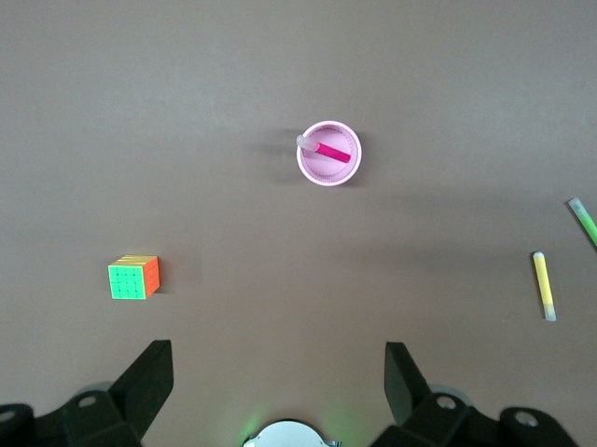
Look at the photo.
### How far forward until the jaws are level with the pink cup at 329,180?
15.4in.

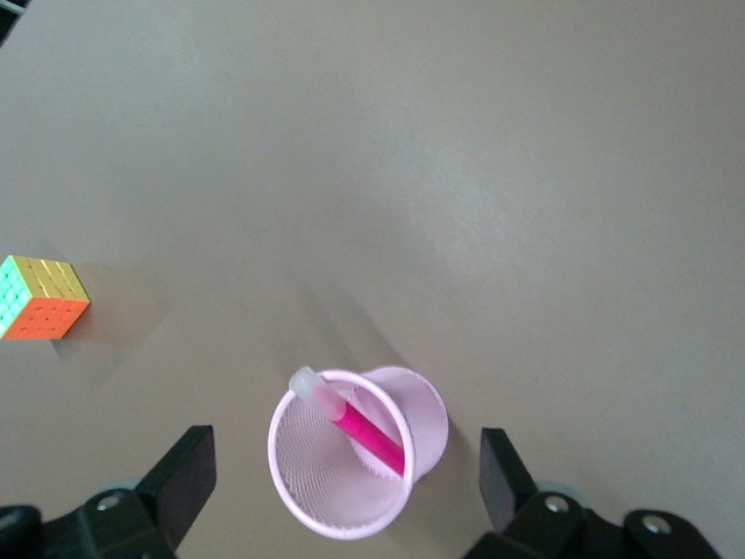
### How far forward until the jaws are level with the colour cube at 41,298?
10.4in.

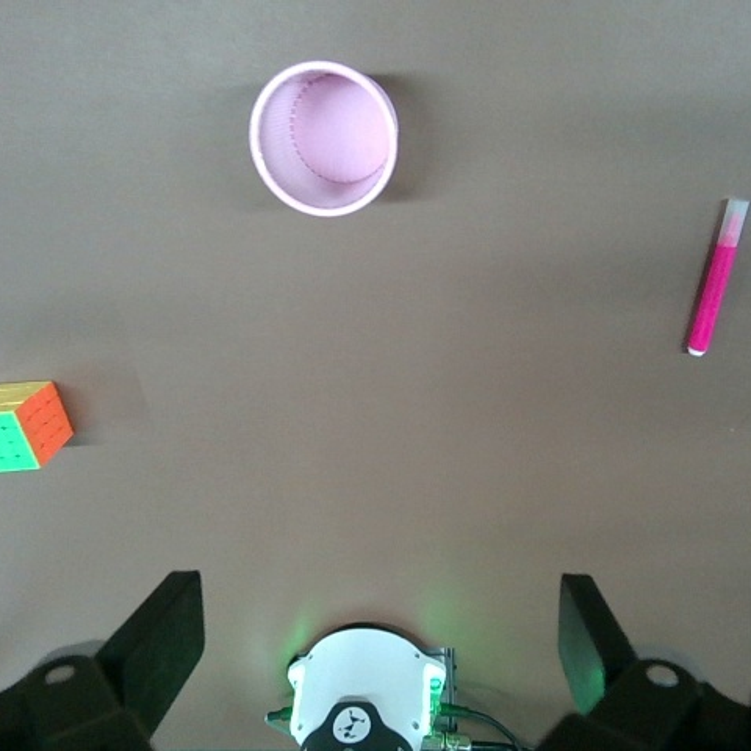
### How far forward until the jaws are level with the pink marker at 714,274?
13.4in.

